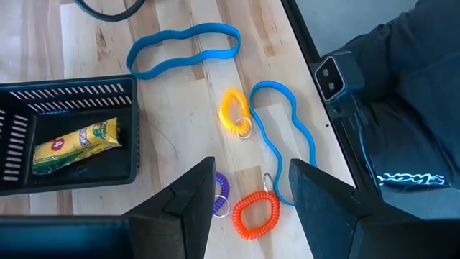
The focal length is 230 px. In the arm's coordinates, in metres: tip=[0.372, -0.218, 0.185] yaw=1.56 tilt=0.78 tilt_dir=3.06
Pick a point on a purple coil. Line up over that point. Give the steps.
Purple coil: at (221, 179)
Going straight down, the gripper lands at: (230, 210)
Error right in the image ≈ -0.011 m
Error up in the image ≈ 0.032 m
Image right, in the arm's axes = (cos(yaw), sin(yaw)) = (cos(1.56), sin(1.56)) = (0.011, 1.000)
Image up, in the arm's axes = (-sin(yaw), cos(yaw)) = (-1.000, 0.011)
Move = error right × image right + error up × image up = -0.011 × (0.011, 1.000) + 0.032 × (-1.000, 0.011) = (-0.032, -0.011) m
Goal = tip + move = (0.372, -0.218) + (-0.032, -0.011) = (0.340, -0.229) m
Distance to move = √((-0.032)² + (-0.011)²) = 0.034 m
Already lined up (within 0.02 m)? 0.034 ≥ 0.02, so no
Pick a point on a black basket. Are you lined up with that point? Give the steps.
Black basket: at (48, 108)
Going straight down, the gripper lands at: (230, 210)
Error right in the image ≈ -0.216 m
Error up in the image ≈ 0.110 m
Image right, in the arm's axes = (cos(yaw), sin(yaw)) = (cos(1.56), sin(1.56)) = (0.011, 1.000)
Image up, in the arm's axes = (-sin(yaw), cos(yaw)) = (-1.000, 0.011)
Move = error right × image right + error up × image up = -0.216 × (0.011, 1.000) + 0.110 × (-1.000, 0.011) = (-0.112, -0.215) m
Goal = tip + move = (0.372, -0.218) + (-0.112, -0.215) = (0.260, -0.433) m
Distance to move = √((-0.112)² + (-0.215)²) = 0.242 m
Lined up (within 0.02 m)? 0.242 ≥ 0.02, so no
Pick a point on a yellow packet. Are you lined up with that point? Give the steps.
Yellow packet: at (74, 147)
Going straight down, the gripper lands at: (230, 210)
Error right in the image ≈ -0.168 m
Error up in the image ≈ 0.058 m
Image right, in the arm's axes = (cos(yaw), sin(yaw)) = (cos(1.56), sin(1.56)) = (0.011, 1.000)
Image up, in the arm's axes = (-sin(yaw), cos(yaw)) = (-1.000, 0.011)
Move = error right × image right + error up × image up = -0.168 × (0.011, 1.000) + 0.058 × (-1.000, 0.011) = (-0.060, -0.167) m
Goal = tip + move = (0.372, -0.218) + (-0.060, -0.167) = (0.312, -0.385) m
Distance to move = √((-0.060)² + (-0.167)²) = 0.177 m
Lined up (within 0.02 m)? 0.177 ≥ 0.02, so no
